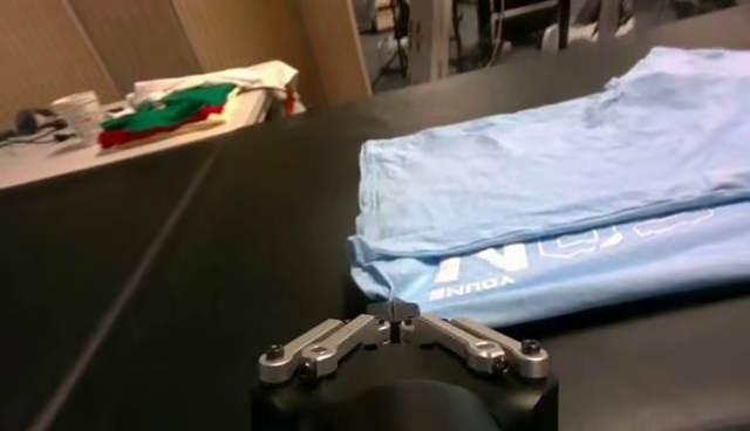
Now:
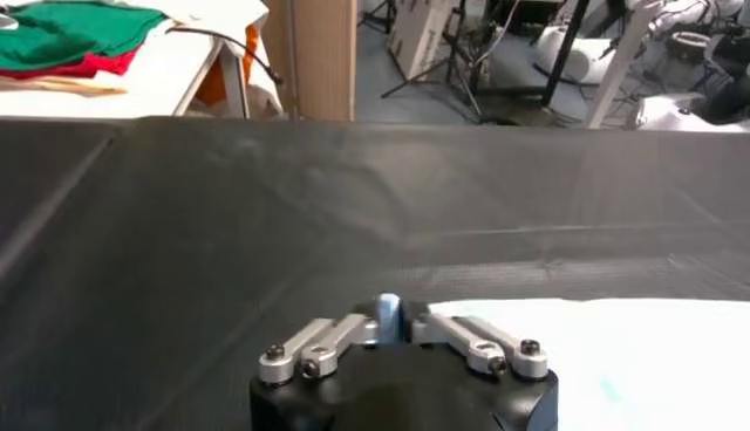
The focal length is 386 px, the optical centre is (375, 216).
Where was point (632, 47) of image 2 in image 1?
[611, 16]
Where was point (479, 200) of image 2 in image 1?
[428, 110]
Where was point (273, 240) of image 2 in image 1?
[315, 150]
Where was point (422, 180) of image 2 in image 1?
[394, 111]
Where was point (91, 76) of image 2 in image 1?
[206, 118]
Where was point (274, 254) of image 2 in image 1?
[316, 154]
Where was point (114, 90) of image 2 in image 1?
[219, 122]
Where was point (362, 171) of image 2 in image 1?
[360, 117]
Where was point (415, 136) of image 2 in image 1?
[391, 95]
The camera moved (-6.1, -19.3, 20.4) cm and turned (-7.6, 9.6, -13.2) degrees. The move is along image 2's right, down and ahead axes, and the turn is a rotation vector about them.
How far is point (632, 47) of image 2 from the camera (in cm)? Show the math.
Match in image 1: (611, 16)
Lens distortion: small
With the camera's turn undone = (611, 16) rotated by (7.6, -9.6, 13.2) degrees = (585, 22)
Parallax in x = 585 - 632 = -47 px
Pixels from centre = 585 - 375 = 210 px
Depth = (focal length * move right - pixels from centre * move ahead) / parallax = (386 * (-6.1) - 210 * 20.4) / (-47) = (-2354.6 - 4284) / (-47) = -6638.6 / (-47) = 141.2 cm
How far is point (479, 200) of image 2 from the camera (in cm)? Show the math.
Match in image 1: (428, 110)
Lens distortion: small
With the camera's turn undone = (428, 110) rotated by (7.6, -9.6, 13.2) degrees = (394, 63)
Parallax in y = 63 - 200 = -137 px
Pixels from centre = 63 - 216 = -153 px
Depth = (focal length * move down - pixels from centre * move ahead) / parallax = (386 * (-19.3) - (-153) * 20.4) / (-137) = (-7449.8 - (-3121.2)) / (-137) = -4328.6 / (-137) = 31.6 cm
